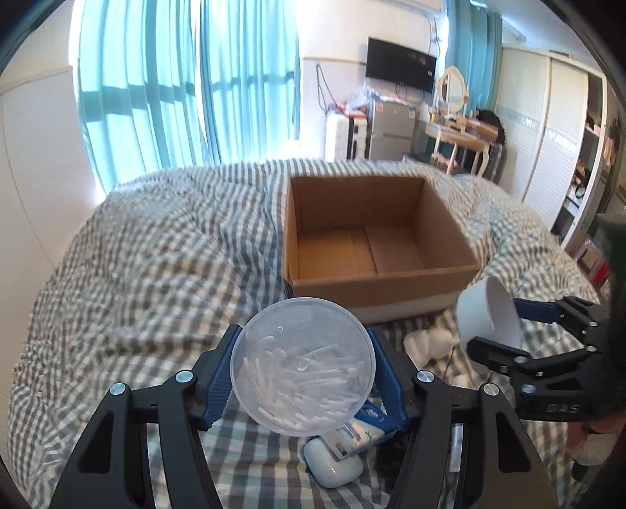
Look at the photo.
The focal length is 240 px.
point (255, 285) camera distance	33.0 cm
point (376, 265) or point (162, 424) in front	Point (162, 424)
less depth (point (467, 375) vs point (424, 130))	Point (467, 375)
